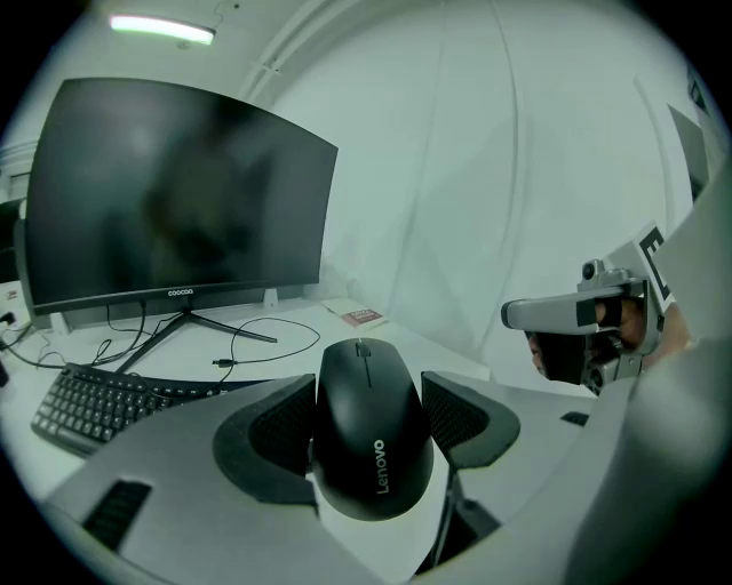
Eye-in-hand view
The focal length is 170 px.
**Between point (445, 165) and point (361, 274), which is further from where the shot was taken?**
point (361, 274)

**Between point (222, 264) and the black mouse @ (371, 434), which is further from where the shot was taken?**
point (222, 264)

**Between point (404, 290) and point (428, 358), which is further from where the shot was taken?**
point (404, 290)

